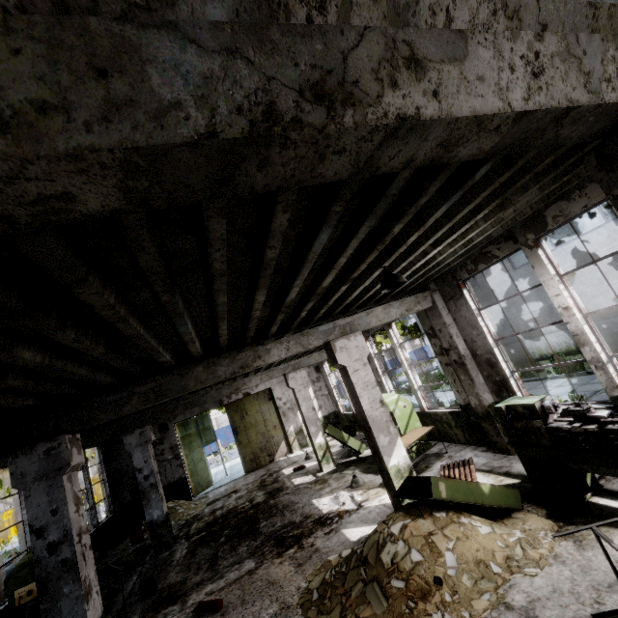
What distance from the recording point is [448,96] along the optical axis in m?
1.17

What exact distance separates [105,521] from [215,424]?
95.2ft

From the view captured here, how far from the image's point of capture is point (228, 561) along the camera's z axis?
7531 millimetres

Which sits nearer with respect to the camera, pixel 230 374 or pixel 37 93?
pixel 37 93

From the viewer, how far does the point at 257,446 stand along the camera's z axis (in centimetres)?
1739

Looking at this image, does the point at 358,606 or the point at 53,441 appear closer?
the point at 358,606

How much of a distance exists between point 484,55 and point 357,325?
6385 millimetres

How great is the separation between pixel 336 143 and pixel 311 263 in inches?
102

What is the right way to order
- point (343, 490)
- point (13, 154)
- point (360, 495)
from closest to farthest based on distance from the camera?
point (13, 154)
point (360, 495)
point (343, 490)

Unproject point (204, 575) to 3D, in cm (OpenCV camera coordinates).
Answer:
(-247, 629, 728)

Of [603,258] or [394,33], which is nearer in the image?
[394,33]

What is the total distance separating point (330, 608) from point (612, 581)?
3618mm

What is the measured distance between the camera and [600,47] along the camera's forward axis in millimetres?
1474

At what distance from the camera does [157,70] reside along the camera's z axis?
0.82m

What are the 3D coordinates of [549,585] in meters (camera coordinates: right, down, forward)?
(2.88, 3.31, 3.70)

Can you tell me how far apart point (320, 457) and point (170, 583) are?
583cm

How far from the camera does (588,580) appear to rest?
3572mm

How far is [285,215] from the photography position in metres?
2.47

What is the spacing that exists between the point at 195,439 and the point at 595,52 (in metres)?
19.8

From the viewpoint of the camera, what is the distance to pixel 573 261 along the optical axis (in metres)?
14.0

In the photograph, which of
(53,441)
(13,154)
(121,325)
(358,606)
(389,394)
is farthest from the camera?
(389,394)

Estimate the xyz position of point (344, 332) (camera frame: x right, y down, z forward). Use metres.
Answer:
(0.83, 0.56, 7.31)

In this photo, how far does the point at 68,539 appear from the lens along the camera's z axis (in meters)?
4.91
